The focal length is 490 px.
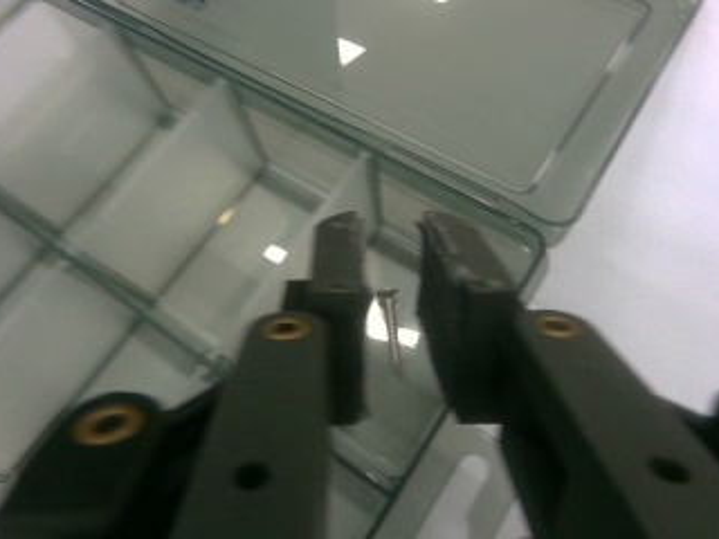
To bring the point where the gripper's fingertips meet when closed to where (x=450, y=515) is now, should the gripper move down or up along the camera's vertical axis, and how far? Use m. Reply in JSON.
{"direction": "down", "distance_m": 0.059}

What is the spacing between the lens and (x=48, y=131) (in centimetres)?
15.1

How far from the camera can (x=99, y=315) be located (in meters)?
0.14

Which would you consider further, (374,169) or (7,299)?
(7,299)

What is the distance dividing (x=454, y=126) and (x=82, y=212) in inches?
5.37

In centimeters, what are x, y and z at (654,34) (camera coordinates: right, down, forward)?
(10.4, -8.3, 17.2)

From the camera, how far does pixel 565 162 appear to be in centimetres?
15.5

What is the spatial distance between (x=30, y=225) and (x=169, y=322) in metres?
0.06

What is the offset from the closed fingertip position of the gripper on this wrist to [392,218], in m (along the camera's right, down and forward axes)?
(0.002, -0.023, 0.046)

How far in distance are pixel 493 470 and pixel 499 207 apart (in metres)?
0.07

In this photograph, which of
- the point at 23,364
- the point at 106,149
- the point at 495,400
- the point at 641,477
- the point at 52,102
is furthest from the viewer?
the point at 106,149

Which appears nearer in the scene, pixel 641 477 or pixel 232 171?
pixel 641 477

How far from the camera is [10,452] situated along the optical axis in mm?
137

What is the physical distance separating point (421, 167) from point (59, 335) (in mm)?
107

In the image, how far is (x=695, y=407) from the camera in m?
0.13

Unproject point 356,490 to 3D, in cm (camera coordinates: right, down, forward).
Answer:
(-0.1, 6.0, 13.2)

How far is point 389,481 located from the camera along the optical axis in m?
0.13

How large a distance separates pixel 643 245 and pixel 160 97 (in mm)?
172

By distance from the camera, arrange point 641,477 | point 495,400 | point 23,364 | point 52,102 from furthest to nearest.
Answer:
point 52,102 → point 23,364 → point 495,400 → point 641,477

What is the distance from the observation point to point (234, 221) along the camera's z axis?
16.6 cm

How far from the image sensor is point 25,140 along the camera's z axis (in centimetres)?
14.7

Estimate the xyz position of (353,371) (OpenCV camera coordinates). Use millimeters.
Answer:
(-1, 16, 76)

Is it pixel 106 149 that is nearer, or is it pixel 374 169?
pixel 374 169

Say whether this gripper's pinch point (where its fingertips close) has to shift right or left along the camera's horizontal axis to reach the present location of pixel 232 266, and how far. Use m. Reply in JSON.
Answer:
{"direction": "left", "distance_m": 0.050}

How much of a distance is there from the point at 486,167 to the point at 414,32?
67 millimetres

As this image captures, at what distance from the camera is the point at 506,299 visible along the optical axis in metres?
0.07

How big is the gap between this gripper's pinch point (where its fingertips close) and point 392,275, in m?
0.04
